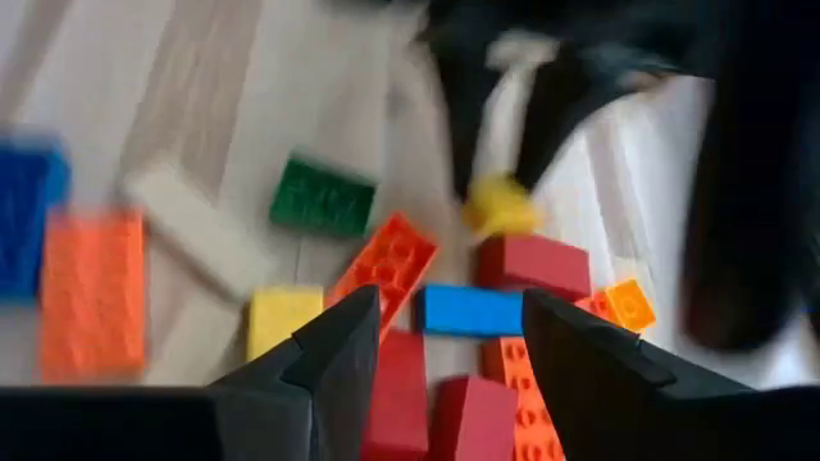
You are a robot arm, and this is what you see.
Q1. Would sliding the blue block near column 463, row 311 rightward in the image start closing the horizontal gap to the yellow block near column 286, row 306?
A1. no

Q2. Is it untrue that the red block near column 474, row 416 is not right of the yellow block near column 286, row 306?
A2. yes

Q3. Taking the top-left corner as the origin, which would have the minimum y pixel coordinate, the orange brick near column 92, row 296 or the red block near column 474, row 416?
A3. the orange brick

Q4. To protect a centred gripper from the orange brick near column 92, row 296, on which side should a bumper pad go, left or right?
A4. left

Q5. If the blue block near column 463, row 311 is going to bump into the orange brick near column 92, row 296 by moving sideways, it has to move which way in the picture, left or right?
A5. left

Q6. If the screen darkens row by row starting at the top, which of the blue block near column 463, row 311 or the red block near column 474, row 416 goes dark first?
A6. the blue block

